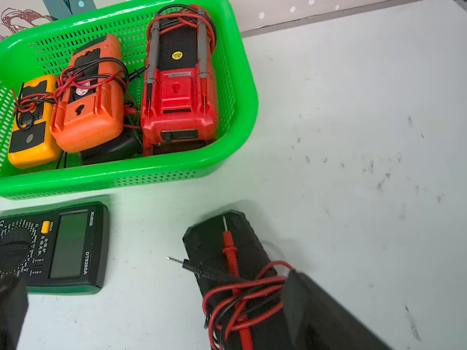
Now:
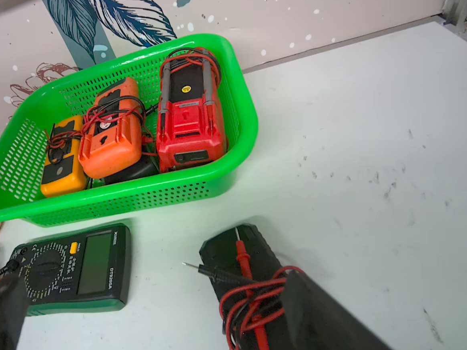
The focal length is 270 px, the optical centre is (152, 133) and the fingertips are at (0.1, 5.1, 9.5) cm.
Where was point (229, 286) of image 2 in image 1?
[215, 283]
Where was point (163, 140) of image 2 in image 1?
[149, 115]
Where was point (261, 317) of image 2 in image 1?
[248, 318]
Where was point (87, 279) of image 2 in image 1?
[60, 261]
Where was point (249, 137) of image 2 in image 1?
[247, 121]
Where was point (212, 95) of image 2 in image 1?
[207, 66]
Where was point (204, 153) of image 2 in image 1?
[194, 133]
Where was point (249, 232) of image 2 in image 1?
[236, 221]
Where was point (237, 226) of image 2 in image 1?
[224, 213]
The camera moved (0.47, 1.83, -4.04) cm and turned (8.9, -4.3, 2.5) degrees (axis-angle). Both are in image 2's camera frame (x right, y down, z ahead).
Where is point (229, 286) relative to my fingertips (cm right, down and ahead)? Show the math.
In image 1: (215, 283)
Lens distortion: small
With the camera's turn undone = (215, 283) rotated by (-8.9, 4.3, -2.5) degrees = (253, 344)
Parallax in y = 344 - 286 = 58 px
Pixels from centre = 344 - 133 = 211 px
Depth = (focal length * move down - pixels from centre * move ahead) / parallax = (270 * 1.83 - 211 * (-4.04)) / 58 = (494.1 - (-852.44)) / 58 = 1346.54 / 58 = 23.2 cm
Right of the camera: about 6.7 cm
Down from the camera: about 12.3 cm
Offset = (right, down, depth) - fingertips = (6.7, 12.3, 23.2) - (0.1, 5.1, 9.5) = (6.6, 7.2, 13.7) cm
If I closed now, would that point be between the fingertips? no
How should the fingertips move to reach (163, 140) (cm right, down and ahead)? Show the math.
In image 1: (149, 115)
Lens distortion: small, but non-square pixels can throw off triangulation
Depth: about 31.4 cm
Right of the camera = (x - centre x) * depth / focal length = (163 - 152) * 31.4 / 270 = 1.3 cm
Down from the camera = (y - centre y) * depth / focal length = (140 - 133) * 31.4 / 270 = 0.8 cm
Offset = (right, down, depth) - fingertips = (1.3, 0.8, 31.4) - (0.1, 5.1, 9.5) = (1.2, -4.3, 21.9) cm
If I closed now, would that point be between the fingertips? no
